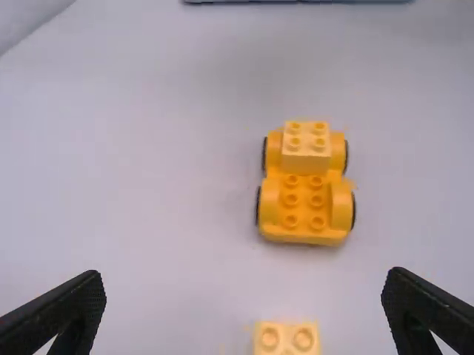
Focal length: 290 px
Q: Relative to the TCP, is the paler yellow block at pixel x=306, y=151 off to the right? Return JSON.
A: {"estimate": true}
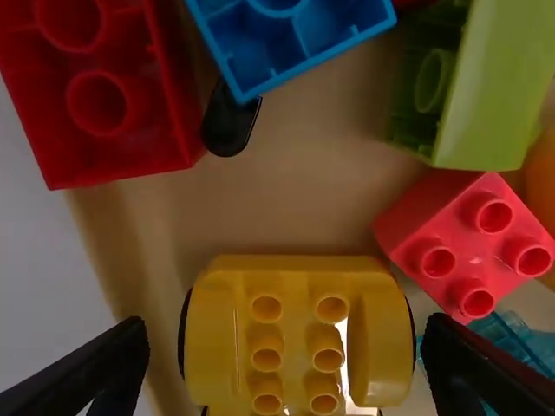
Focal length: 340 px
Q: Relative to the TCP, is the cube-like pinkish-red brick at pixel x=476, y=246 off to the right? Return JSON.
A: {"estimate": true}
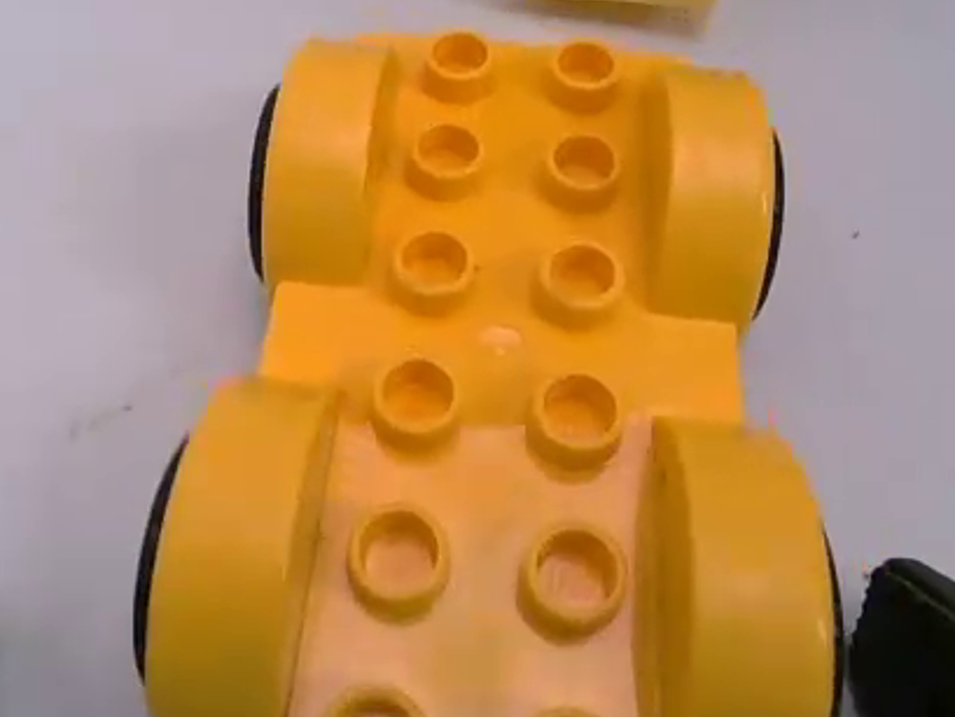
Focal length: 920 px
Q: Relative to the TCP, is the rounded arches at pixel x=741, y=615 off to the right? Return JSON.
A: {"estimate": true}
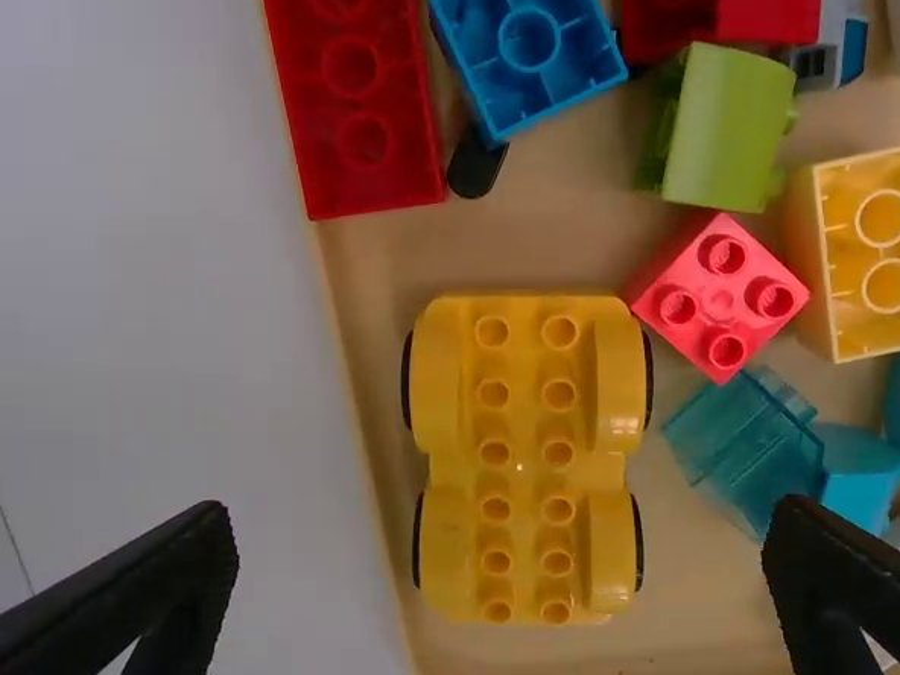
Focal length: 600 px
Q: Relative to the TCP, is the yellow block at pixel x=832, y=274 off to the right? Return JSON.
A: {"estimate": true}
